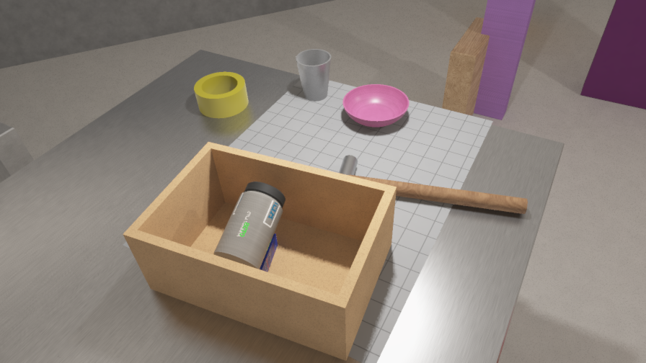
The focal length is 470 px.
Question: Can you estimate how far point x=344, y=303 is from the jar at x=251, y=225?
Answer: About 177 millimeters.

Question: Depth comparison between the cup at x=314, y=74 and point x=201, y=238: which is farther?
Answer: The cup at x=314, y=74.

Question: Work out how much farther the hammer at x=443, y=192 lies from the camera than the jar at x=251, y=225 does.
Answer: About 142 millimeters.

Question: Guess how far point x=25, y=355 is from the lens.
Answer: About 610 millimeters.

